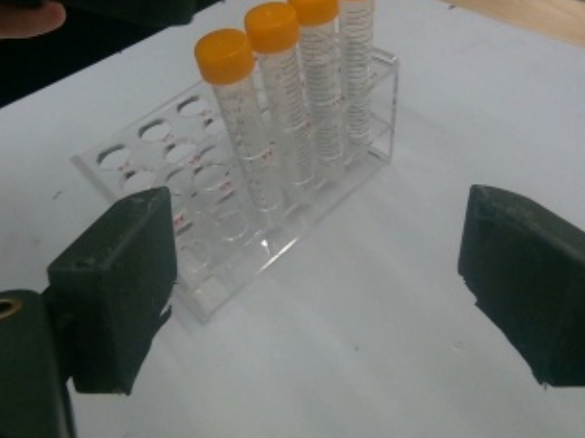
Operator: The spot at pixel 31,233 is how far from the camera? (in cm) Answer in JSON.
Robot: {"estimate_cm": 27.3}
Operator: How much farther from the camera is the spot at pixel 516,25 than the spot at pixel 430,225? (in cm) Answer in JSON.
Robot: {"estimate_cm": 14.2}
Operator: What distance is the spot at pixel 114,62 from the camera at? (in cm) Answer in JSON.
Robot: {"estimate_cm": 39.5}
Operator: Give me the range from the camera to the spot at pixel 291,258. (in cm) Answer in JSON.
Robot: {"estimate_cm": 23.5}
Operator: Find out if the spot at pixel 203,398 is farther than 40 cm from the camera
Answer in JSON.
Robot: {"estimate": false}
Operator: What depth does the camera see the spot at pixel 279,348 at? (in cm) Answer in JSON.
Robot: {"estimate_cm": 20.4}
